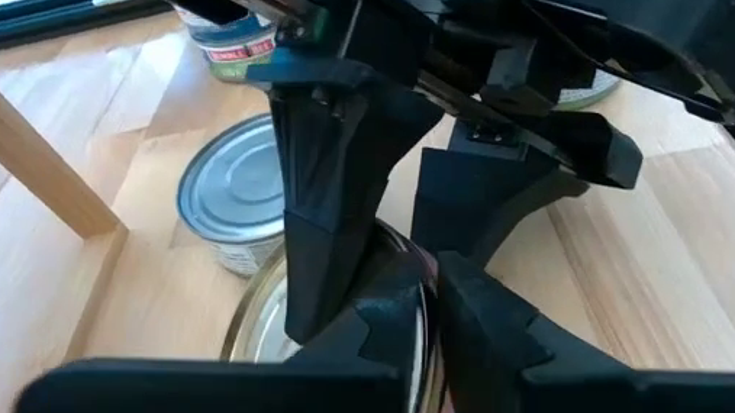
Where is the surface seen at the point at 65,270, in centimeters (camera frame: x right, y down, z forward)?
(-15.8, 3.3, 24.9)

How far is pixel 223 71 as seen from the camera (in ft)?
1.088

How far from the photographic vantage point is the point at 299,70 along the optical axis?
112 mm

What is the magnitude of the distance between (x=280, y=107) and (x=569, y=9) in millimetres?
77

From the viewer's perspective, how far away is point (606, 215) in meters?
0.201

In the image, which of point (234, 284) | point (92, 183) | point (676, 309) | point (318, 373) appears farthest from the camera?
point (92, 183)

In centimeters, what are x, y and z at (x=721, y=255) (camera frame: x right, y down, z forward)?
(13.8, 1.9, 17.8)

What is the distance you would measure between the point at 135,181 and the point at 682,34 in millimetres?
284

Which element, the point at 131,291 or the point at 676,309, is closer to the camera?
the point at 676,309

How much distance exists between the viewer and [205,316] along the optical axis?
211 mm

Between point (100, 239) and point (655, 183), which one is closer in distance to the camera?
point (655, 183)

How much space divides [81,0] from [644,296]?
0.560 m

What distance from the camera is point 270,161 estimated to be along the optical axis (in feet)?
0.733

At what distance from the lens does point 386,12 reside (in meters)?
0.107

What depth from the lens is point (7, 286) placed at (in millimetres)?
250

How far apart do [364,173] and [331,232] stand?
0.059 ft

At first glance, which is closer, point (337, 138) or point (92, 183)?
point (337, 138)

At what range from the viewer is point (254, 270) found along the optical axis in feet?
0.691

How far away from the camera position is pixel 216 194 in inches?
8.50

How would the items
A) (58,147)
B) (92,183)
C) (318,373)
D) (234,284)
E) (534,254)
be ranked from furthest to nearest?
1. (58,147)
2. (92,183)
3. (234,284)
4. (534,254)
5. (318,373)

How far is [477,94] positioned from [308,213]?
6.8cm

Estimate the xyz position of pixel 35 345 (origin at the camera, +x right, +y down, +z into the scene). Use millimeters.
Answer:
(-154, 64, 221)

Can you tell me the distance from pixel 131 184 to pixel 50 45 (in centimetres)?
28.3
